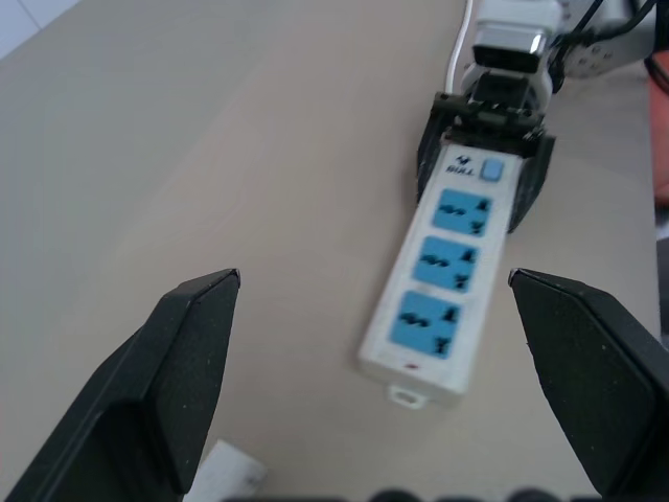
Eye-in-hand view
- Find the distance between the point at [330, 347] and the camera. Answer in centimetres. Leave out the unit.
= 25.5
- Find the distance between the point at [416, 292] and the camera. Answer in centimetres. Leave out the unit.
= 23.6
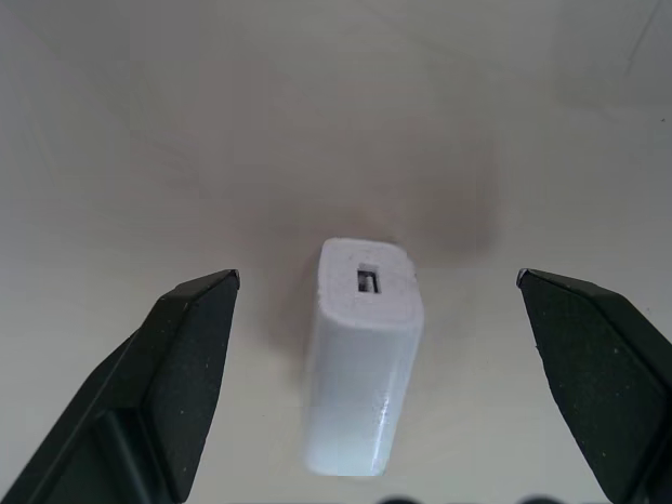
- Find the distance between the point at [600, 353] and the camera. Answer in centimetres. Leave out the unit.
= 7.2
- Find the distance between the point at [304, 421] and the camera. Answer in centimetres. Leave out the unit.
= 10.1
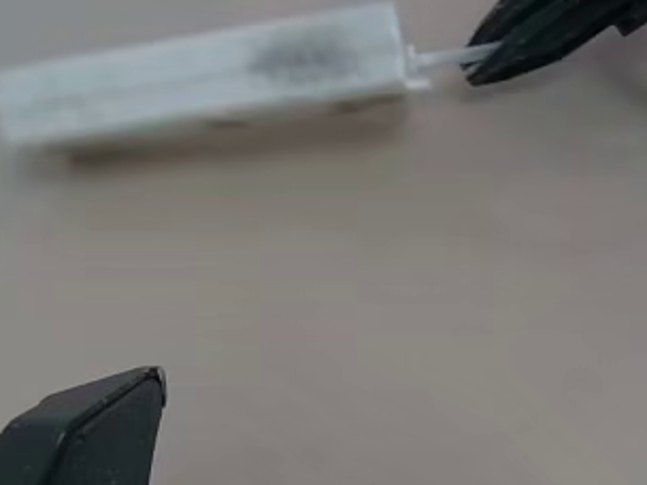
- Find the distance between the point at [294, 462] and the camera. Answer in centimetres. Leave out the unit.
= 26.9
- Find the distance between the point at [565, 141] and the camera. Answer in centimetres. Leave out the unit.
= 35.4
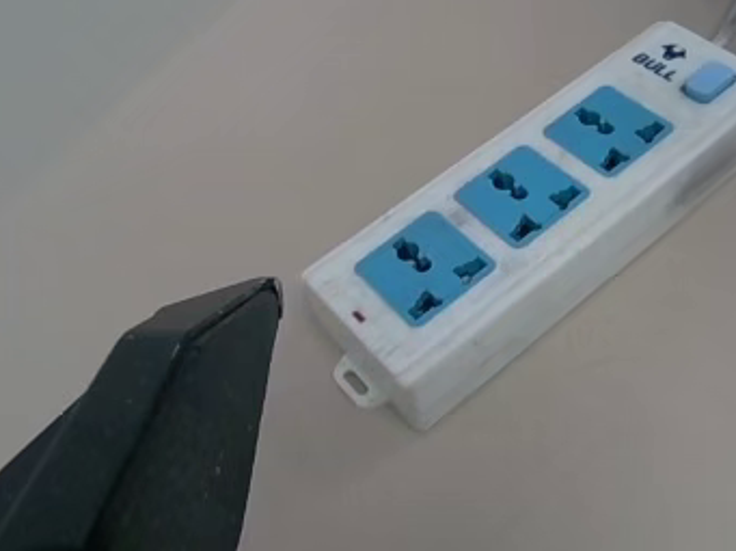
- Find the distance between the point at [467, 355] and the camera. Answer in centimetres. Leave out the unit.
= 25.4
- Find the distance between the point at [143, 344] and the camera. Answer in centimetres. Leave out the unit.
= 8.0
